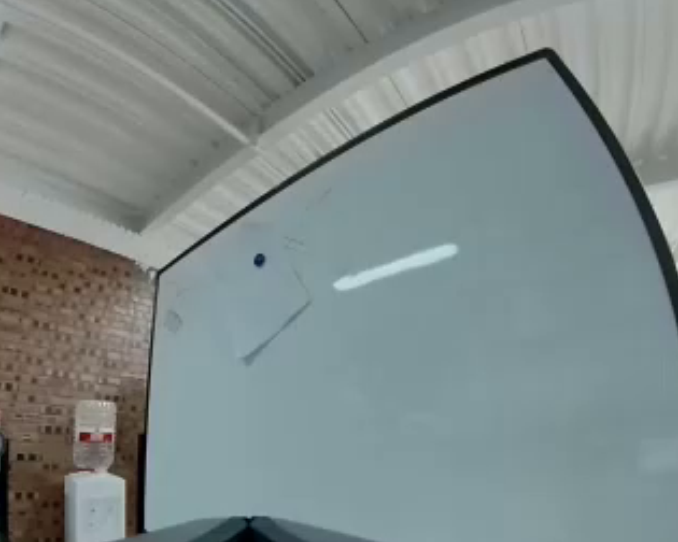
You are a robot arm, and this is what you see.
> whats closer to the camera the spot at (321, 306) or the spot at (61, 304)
The spot at (321, 306)
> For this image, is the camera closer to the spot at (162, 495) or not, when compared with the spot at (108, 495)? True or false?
True
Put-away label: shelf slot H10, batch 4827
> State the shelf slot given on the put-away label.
H10
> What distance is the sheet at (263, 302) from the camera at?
About 0.646 metres
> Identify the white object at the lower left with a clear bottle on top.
water dispenser
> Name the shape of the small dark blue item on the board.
round
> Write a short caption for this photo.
Tilted view of a whiteboard beside a brick wall
